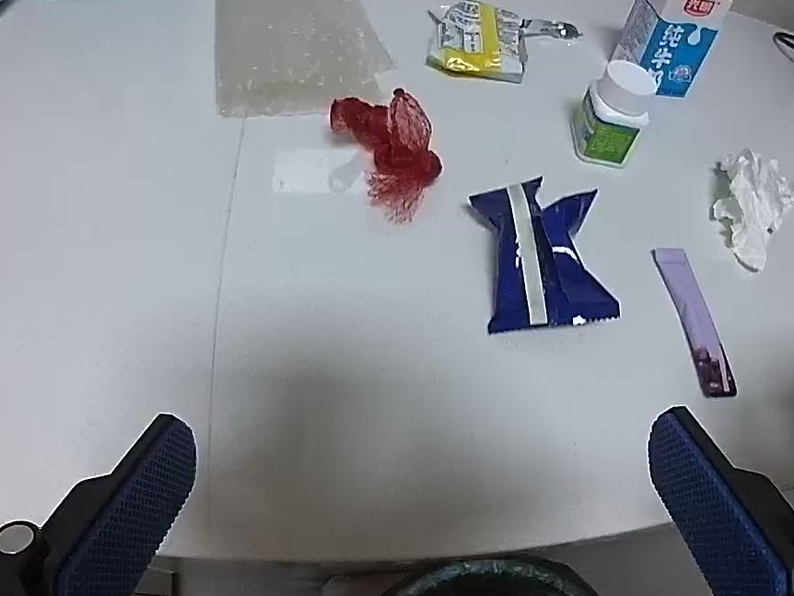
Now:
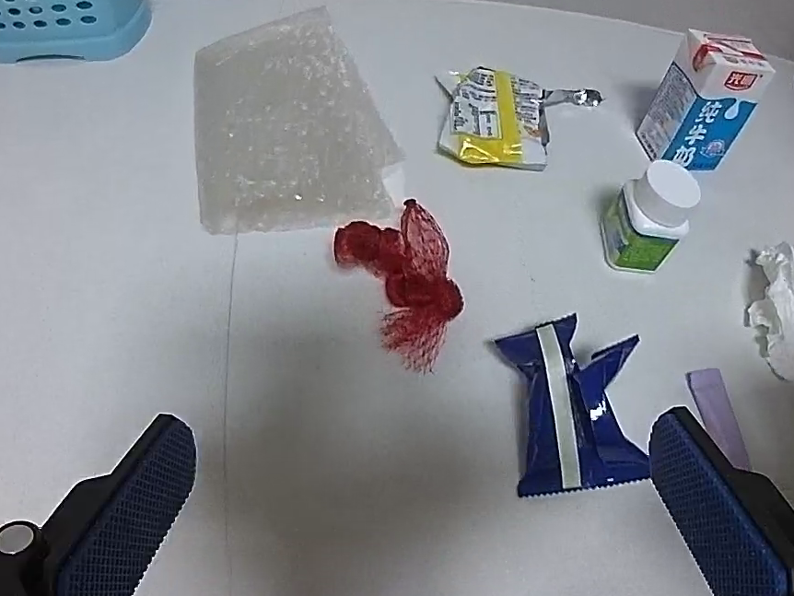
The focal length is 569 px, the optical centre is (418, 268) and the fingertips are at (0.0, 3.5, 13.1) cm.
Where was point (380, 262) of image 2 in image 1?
[369, 135]
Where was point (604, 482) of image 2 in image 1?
[570, 320]
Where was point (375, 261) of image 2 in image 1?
[365, 133]
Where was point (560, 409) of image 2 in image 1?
[526, 251]
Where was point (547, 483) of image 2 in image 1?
[515, 321]
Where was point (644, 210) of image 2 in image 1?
[606, 101]
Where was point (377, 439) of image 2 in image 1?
[359, 279]
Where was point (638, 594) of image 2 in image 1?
[606, 432]
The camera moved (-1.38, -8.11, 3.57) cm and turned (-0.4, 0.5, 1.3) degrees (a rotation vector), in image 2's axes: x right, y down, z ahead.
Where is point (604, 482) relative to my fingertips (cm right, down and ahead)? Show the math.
Match in image 1: (570, 320)
Lens distortion: too large to triangulate
Depth ≈ 25.3 cm
Right of the camera ≈ 9.1 cm
Down from the camera ≈ 10.4 cm
Offset = (right, down, depth) - fingertips = (9.1, 10.4, 25.3) - (0.0, 3.5, 13.1) = (9.1, 6.9, 12.2) cm
Between the fingers? no
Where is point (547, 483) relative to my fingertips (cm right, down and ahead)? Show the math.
Match in image 1: (515, 321)
Lens distortion: too large to triangulate
Depth ≈ 25.8 cm
Right of the camera ≈ 6.3 cm
Down from the camera ≈ 10.4 cm
Offset = (right, down, depth) - fingertips = (6.3, 10.4, 25.8) - (0.0, 3.5, 13.1) = (6.3, 6.9, 12.7) cm
Between the fingers? no
